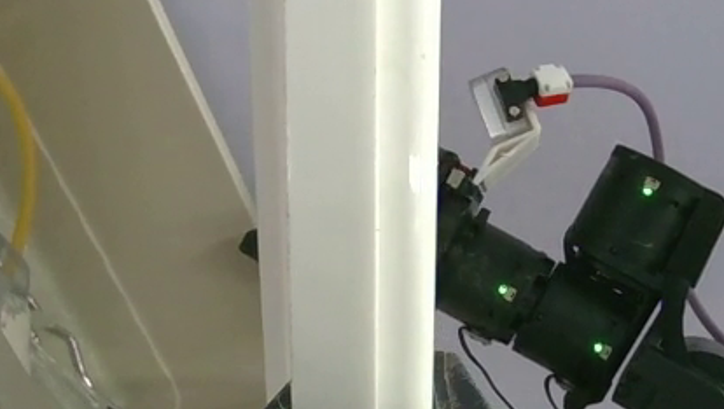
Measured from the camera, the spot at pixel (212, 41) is 723 millimetres away.
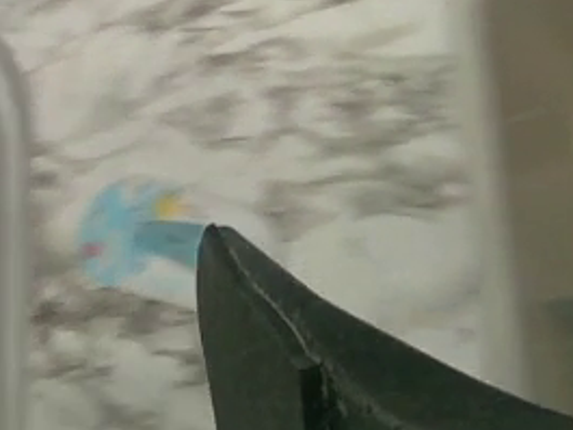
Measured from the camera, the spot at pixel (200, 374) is 568 millimetres away.
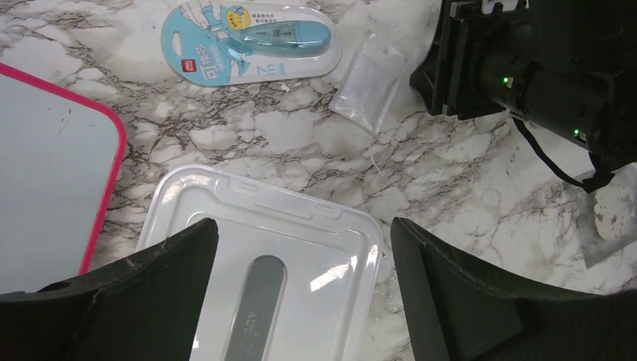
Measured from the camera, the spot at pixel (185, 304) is 111 millimetres away.
